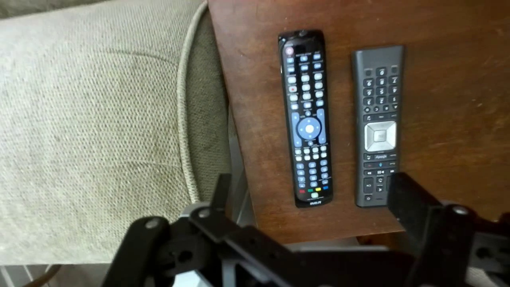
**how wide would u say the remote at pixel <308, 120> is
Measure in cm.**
About 4.6 centimetres across.

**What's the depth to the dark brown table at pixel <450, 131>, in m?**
It's about 0.343 metres away.

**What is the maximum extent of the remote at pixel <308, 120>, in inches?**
I'd say 8.1 inches.

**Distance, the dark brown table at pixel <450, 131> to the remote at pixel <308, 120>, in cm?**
17.1 centimetres or so.

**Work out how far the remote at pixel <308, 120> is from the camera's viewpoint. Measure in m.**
0.326 metres.

